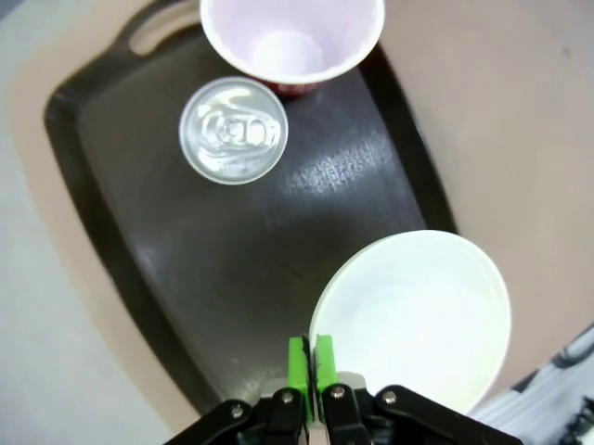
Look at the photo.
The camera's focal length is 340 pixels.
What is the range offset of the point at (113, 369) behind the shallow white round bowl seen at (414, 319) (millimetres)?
127 mm
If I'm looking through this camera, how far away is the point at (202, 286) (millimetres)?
283 mm
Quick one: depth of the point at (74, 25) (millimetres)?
220 mm
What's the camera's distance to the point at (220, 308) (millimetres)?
290 mm
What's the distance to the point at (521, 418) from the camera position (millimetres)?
640 mm
